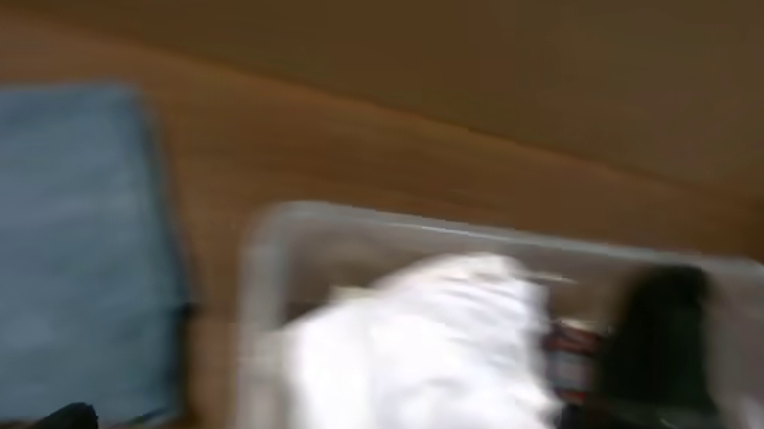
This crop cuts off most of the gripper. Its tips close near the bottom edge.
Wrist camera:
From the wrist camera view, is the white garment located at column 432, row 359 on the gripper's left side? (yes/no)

no

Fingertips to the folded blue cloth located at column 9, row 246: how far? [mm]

286 millimeters

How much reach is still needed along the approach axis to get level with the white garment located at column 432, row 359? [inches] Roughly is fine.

6 inches

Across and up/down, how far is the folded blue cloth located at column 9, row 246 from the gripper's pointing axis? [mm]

left 202 millimeters / down 50 millimeters

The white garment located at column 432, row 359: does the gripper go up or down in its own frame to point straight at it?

down

